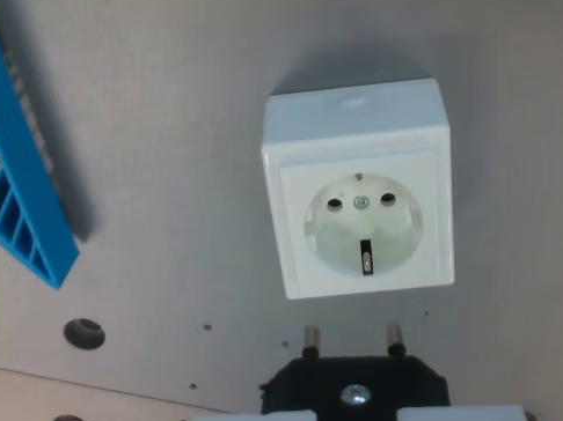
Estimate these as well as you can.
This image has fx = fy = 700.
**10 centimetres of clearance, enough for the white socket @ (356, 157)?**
Yes.

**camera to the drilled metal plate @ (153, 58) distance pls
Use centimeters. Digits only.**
25.4

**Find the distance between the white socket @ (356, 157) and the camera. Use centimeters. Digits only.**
22.1

